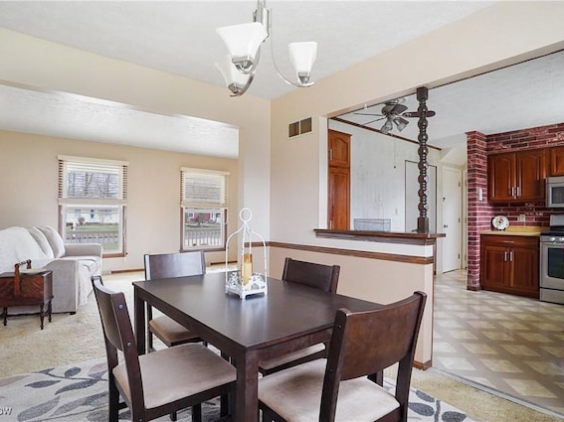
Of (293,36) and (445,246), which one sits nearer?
(293,36)

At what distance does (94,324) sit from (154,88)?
8.17 ft

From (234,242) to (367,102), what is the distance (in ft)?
18.2

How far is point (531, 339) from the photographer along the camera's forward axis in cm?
310

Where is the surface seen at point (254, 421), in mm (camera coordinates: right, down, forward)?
(-91, 685, 1074)

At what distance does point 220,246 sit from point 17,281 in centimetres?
445

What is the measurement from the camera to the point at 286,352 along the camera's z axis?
1.17m

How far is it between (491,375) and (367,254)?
3.95ft

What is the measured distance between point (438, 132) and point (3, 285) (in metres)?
5.98

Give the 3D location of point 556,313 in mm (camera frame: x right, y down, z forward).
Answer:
(3215, 1201, 3957)

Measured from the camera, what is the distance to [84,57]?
9.05 feet

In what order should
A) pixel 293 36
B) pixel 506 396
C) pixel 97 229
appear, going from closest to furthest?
1. pixel 506 396
2. pixel 293 36
3. pixel 97 229

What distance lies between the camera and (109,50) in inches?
108

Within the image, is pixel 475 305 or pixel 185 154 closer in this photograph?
pixel 475 305

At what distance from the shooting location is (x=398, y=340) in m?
1.11

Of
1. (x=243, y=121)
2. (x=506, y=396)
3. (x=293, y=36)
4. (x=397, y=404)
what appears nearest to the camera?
(x=397, y=404)

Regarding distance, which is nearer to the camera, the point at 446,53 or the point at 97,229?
the point at 446,53

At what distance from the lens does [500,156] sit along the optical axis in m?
5.20

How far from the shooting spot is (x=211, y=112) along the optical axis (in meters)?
3.48

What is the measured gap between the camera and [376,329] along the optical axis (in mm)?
1024

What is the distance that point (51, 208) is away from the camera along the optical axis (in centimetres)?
564

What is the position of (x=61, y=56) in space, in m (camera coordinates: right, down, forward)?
(-1.80, -1.26, 2.66)

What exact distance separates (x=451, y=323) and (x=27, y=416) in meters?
3.66
